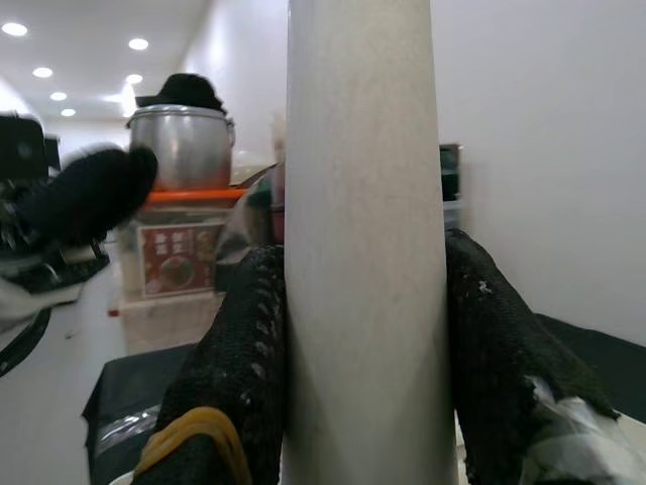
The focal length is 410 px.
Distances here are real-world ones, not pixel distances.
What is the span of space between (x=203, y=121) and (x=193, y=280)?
41.7 cm

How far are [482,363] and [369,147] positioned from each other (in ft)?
0.128

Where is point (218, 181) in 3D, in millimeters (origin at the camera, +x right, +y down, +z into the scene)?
(-281, -153, 1114)

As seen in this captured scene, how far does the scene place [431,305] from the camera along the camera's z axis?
0.072 metres

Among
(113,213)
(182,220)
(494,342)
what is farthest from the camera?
(182,220)

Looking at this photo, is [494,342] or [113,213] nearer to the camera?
[494,342]

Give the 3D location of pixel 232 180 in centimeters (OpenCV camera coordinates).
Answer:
(-25.0, -16.0, 114.6)

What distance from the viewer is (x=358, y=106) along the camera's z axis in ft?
0.232

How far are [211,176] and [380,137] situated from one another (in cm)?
108.6

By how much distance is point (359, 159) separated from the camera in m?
0.070

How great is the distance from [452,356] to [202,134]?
1103mm

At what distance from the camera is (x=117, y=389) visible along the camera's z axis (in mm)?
625

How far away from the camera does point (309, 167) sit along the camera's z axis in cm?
7.3

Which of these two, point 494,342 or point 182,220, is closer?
point 494,342

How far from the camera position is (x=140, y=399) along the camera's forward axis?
1.925ft

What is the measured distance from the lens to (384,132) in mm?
71

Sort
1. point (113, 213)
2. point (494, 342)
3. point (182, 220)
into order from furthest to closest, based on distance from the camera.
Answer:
1. point (182, 220)
2. point (113, 213)
3. point (494, 342)

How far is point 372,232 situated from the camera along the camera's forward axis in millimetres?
69

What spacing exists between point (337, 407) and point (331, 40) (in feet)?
0.207

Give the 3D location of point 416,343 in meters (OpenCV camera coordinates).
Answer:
(0.016, 0.018, 0.070)

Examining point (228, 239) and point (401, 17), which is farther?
point (228, 239)

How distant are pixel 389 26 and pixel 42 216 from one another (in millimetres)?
189

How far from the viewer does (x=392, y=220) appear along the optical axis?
7.0cm
